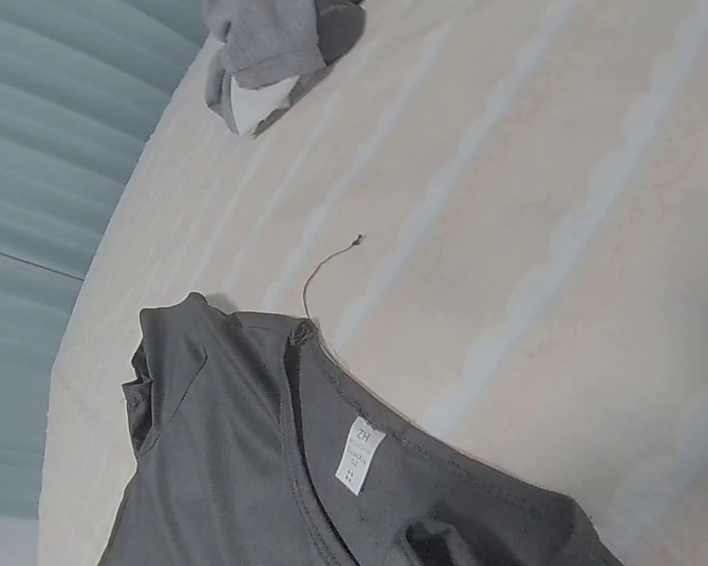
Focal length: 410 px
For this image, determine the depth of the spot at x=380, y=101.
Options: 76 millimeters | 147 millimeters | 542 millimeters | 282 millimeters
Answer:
282 millimeters
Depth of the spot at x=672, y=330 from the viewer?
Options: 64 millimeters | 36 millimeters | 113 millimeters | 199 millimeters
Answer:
113 millimeters
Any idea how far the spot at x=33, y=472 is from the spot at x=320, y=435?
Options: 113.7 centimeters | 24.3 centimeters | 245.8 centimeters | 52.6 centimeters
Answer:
245.8 centimeters
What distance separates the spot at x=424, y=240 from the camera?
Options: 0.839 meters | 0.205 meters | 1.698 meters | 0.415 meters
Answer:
0.205 meters
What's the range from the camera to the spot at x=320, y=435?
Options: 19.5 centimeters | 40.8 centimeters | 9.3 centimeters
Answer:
19.5 centimeters
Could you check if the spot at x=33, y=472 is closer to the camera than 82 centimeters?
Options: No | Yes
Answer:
No
